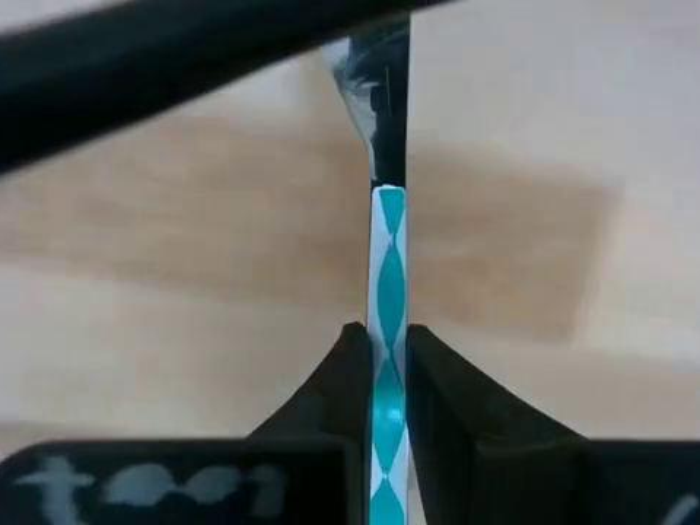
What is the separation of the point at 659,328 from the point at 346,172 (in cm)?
13.8

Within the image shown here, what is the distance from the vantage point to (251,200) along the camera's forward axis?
0.465 ft

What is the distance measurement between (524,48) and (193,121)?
9.9 cm

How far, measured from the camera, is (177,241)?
0.466 ft

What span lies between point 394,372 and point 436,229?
7.2 cm

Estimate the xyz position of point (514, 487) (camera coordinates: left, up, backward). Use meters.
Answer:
(-0.017, -0.023, -0.049)

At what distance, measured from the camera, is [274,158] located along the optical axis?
0.456 ft

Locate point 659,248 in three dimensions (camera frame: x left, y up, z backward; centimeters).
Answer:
(-11.2, 0.5, -17.0)

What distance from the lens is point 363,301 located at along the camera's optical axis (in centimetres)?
15.9

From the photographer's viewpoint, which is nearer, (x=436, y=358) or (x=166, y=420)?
(x=436, y=358)

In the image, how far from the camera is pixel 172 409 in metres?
0.161

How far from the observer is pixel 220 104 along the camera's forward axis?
0.132 meters

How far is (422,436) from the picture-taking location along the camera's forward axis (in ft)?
0.264

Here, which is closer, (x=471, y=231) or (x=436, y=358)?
(x=436, y=358)

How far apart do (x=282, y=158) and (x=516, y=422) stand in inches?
4.00

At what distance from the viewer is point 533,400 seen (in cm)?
18.4

